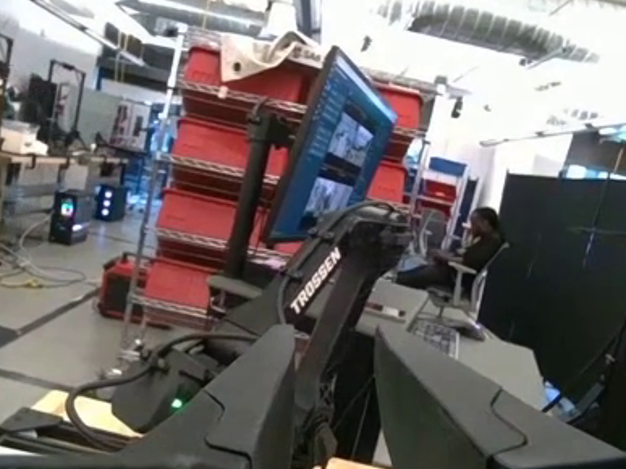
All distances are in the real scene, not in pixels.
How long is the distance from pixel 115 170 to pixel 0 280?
2218mm

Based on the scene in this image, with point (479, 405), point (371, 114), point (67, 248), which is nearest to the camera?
point (479, 405)

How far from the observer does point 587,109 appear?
17.094 feet

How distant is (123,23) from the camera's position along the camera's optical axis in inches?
217.13

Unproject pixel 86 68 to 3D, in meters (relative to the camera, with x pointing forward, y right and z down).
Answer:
(5.482, -2.384, -1.741)

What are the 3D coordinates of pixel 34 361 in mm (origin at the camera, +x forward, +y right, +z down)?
(2590, -1426, 650)

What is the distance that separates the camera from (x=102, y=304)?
340.9 cm

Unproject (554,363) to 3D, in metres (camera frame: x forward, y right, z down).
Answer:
(3.880, 1.775, 0.951)

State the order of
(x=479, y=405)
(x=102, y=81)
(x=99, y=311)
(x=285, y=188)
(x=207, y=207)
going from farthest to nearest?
(x=102, y=81), (x=99, y=311), (x=207, y=207), (x=285, y=188), (x=479, y=405)

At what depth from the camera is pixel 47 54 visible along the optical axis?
534.0 cm

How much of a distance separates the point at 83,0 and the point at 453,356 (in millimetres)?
5569

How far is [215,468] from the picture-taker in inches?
1.72

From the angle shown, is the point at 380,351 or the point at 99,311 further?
the point at 99,311

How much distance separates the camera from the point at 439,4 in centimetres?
412.0

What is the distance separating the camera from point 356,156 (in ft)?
4.764

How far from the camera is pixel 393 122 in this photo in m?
1.668

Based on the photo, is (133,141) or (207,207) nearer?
(207,207)

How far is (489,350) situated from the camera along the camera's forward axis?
4.615ft

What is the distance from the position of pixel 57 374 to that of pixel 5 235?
7.668ft

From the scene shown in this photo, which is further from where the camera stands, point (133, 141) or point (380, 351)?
point (133, 141)

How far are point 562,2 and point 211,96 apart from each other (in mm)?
3145

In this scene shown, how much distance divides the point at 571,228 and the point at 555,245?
0.210m
